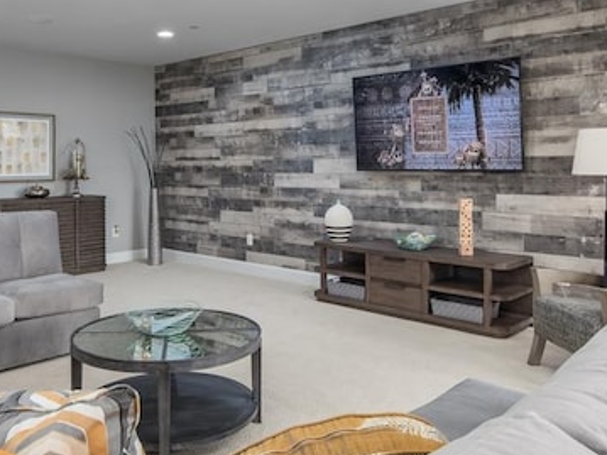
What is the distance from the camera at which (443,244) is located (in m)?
5.68

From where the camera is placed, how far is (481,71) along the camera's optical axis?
208 inches

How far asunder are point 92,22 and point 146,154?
2631mm

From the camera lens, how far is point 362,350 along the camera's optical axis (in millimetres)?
4310

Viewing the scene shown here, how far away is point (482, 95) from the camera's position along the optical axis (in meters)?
5.29

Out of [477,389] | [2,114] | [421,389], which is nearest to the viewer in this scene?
[477,389]

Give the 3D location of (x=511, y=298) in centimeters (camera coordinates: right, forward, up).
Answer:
(146, 485, -51)

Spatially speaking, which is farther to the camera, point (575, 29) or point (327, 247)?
point (327, 247)

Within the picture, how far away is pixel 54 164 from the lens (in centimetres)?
723

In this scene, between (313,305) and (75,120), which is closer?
(313,305)

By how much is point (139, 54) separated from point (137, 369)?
18.5 feet

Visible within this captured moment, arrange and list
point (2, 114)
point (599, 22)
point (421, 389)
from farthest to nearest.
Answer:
point (2, 114) → point (599, 22) → point (421, 389)

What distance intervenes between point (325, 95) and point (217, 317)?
145 inches

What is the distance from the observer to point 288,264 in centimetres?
692

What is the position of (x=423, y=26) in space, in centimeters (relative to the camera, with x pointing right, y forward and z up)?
(97, 570, 165)

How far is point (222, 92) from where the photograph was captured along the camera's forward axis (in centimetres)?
745

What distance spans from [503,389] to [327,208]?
4.39 meters

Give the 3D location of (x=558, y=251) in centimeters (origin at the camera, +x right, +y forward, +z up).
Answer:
(185, 506, -18)

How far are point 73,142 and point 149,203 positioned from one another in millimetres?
1195

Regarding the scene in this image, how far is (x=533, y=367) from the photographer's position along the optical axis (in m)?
4.04

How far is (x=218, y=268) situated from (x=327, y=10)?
3221 millimetres

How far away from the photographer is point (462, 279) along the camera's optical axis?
5.31m
